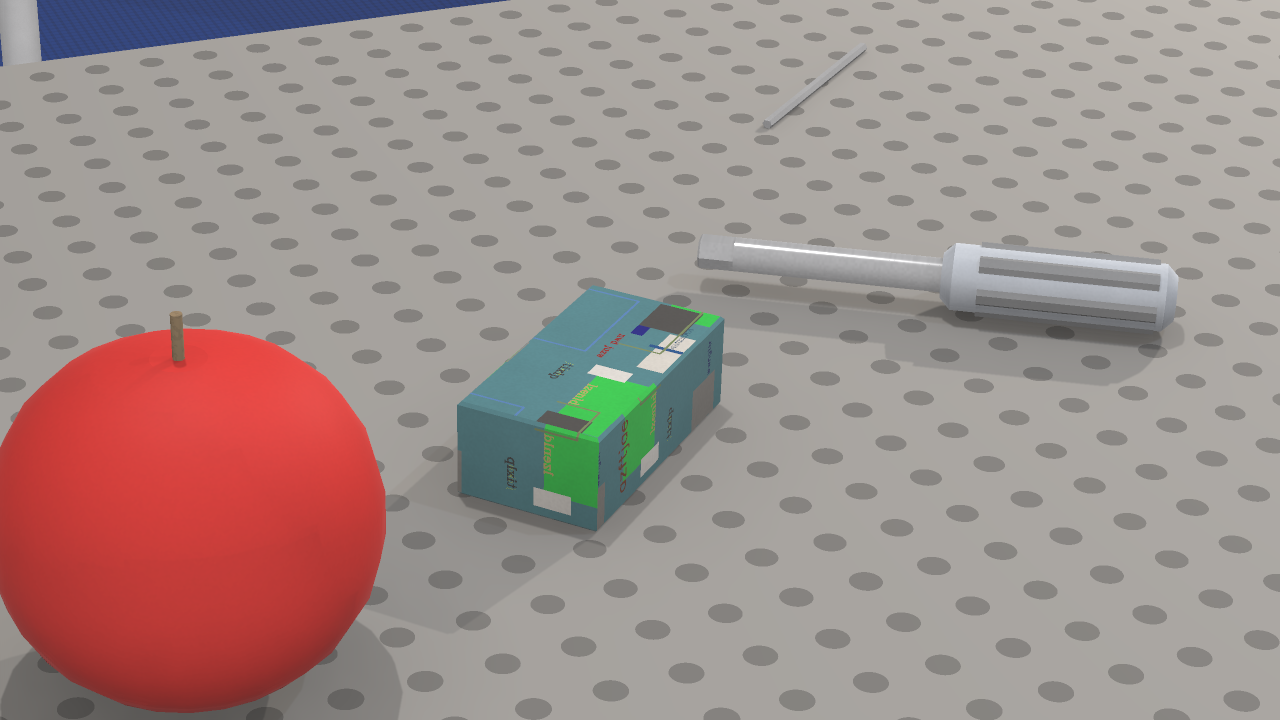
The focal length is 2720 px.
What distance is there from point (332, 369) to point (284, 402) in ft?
0.523

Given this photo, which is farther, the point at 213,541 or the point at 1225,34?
the point at 1225,34

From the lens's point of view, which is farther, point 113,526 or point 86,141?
point 86,141

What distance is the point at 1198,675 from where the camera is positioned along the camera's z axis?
0.597m

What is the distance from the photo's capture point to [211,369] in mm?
549

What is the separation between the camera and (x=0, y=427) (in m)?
0.676

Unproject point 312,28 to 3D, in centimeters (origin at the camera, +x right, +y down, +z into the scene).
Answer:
(-11.0, -11.2, 91.6)

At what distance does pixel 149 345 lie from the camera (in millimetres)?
558

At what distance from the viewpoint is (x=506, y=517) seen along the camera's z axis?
2.119 ft

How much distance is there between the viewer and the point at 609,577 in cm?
62.4

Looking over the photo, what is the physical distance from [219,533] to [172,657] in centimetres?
2.8

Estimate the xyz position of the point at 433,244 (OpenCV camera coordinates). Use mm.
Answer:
(-59, -33, 774)

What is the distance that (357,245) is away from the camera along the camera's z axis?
772mm

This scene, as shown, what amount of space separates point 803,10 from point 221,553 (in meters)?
0.464

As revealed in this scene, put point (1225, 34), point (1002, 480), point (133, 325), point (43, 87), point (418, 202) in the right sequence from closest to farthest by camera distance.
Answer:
point (1002, 480)
point (133, 325)
point (418, 202)
point (43, 87)
point (1225, 34)

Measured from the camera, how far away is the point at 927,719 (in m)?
0.579

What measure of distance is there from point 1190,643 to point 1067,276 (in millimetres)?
149
